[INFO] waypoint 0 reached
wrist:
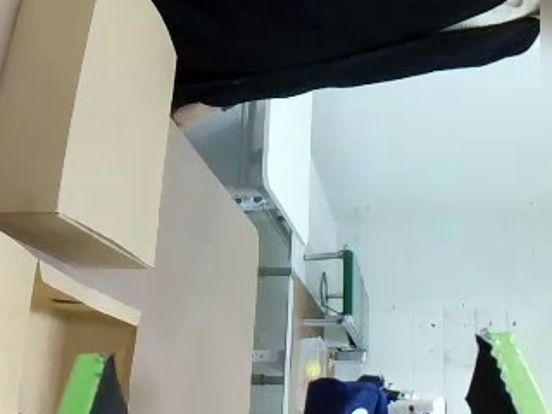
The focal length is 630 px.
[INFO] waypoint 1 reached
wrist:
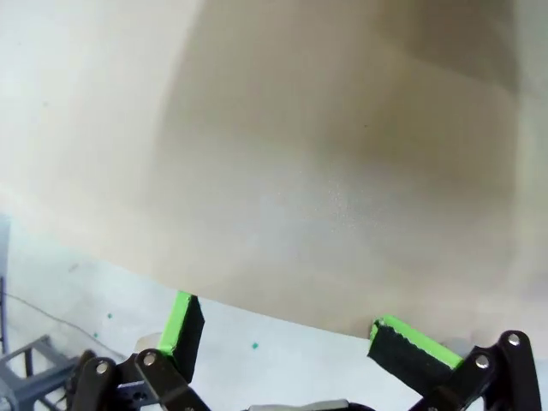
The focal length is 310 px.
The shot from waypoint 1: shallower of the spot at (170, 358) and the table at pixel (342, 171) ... spot at (170, 358)
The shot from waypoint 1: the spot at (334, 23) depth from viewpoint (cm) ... 13
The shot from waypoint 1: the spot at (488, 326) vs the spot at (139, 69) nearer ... spot at (488, 326)
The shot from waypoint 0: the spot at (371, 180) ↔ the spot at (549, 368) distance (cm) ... 159
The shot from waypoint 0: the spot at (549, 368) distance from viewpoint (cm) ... 345
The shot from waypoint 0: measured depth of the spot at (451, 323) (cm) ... 366
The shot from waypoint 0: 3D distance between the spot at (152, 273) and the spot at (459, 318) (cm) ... 319
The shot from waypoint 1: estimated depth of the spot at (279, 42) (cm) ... 13
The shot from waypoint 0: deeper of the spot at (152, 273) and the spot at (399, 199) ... spot at (399, 199)
